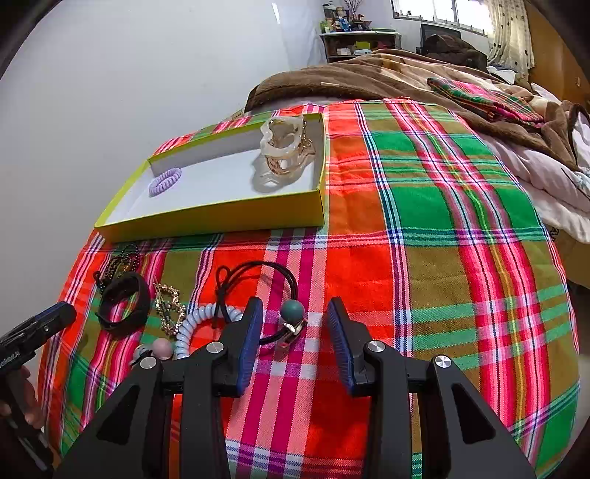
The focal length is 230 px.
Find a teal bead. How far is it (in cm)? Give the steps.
Pixel: (291, 310)
Opposite edges: (281, 307), (304, 315)
Size in pixels = sqrt((304 - 281)^2 + (315 - 307)^2) = 24 px
Actual size: about 1.3 cm
Depth = focal length * actual size / size in pixels = 230 * 1.3 / 24 = 12.5 cm
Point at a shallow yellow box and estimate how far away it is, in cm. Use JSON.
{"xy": [220, 193], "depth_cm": 21.9}
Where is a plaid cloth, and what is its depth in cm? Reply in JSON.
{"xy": [435, 250], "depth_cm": 13.0}
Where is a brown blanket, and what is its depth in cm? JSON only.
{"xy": [384, 73], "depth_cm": 47.3}
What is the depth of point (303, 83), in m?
0.407
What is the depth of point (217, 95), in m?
0.945
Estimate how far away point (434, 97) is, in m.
0.398
